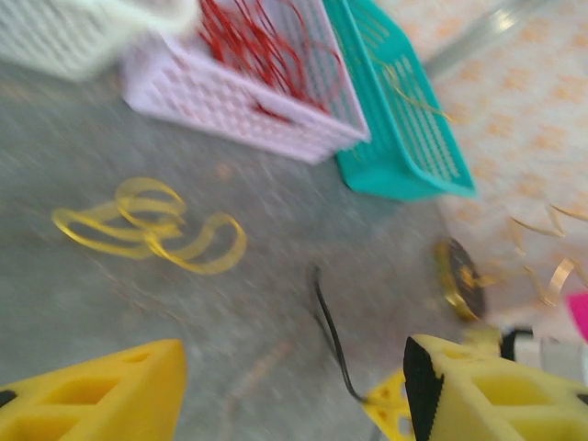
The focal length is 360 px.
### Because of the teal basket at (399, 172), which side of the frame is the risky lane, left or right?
Right.

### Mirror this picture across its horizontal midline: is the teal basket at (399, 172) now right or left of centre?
Right.

